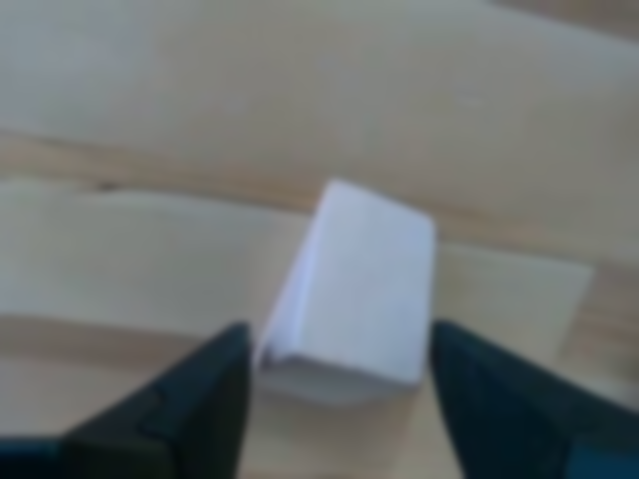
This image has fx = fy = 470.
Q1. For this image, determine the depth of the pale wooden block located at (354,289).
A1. Roughly 99 millimeters.

